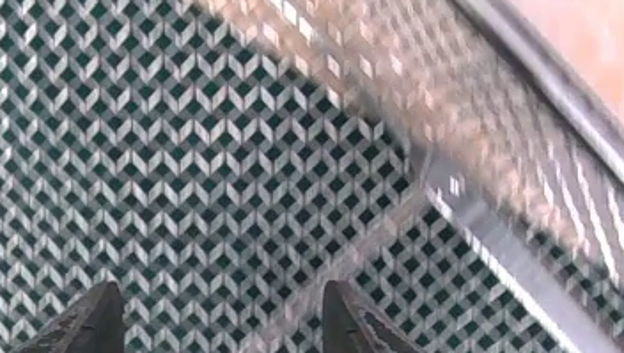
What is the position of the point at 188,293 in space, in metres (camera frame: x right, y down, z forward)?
(-0.030, 0.028, 0.183)

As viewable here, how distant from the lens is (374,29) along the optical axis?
178mm

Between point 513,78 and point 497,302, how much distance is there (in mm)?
52

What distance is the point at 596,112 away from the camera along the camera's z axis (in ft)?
0.594

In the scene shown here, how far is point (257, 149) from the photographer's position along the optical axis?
180 millimetres

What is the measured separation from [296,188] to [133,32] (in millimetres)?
53

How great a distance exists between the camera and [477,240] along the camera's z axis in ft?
0.600

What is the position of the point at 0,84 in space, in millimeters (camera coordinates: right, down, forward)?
(-74, -22, 176)

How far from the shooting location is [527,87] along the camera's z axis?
18.0 cm

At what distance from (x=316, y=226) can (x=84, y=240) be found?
0.056m

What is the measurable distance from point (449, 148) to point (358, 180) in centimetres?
2.2

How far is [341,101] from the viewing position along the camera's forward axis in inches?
7.05

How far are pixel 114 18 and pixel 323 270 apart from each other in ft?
0.252

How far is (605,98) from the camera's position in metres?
0.181

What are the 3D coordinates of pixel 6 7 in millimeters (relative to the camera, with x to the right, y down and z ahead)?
(-72, -40, 175)

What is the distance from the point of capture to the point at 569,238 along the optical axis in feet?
0.603

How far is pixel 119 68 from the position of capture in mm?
177

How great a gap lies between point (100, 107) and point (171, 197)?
1.07 inches
